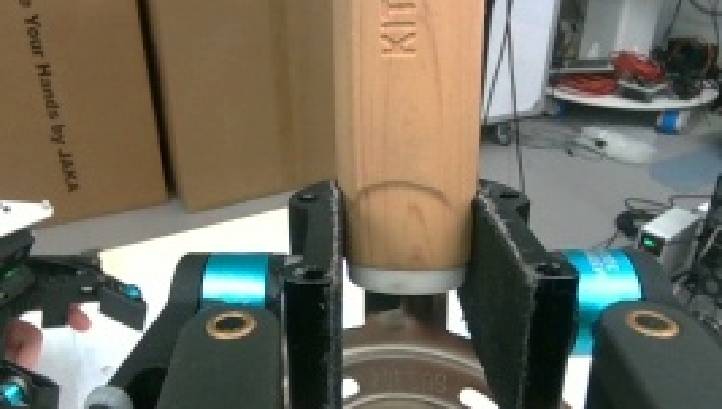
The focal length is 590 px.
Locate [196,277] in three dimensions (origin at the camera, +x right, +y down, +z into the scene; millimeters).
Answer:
(-23, 10, 82)

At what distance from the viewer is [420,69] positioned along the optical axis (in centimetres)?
9.6

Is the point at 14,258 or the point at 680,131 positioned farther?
the point at 680,131

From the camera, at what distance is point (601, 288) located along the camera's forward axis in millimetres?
83

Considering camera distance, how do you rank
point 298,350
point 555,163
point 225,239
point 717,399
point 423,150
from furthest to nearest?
point 555,163, point 225,239, point 423,150, point 298,350, point 717,399

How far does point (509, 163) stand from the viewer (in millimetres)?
2493

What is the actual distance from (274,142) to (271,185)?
0.554 ft

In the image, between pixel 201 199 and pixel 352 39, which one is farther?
pixel 201 199

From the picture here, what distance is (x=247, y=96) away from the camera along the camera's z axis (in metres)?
1.954

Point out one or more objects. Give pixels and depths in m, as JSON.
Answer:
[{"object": "handle", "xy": [406, 47], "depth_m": 0.095}]

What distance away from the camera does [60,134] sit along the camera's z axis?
1.815m

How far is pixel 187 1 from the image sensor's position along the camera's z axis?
1.747m

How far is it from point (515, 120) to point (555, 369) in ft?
8.871

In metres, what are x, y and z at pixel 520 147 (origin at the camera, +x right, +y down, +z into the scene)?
(0.707, -0.252, 2.634)

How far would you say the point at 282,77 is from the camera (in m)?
1.986

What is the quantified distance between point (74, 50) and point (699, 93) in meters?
2.762

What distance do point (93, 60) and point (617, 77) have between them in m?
2.359

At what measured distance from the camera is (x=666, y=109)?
280.7cm
